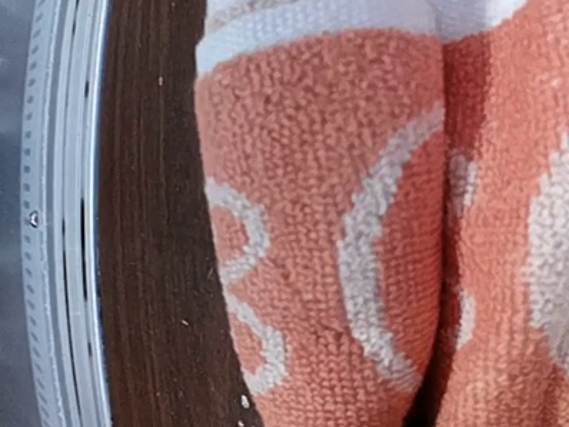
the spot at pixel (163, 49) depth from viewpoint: 165 mm
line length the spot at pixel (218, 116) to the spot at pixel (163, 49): 109 mm
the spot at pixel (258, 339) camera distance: 77 mm
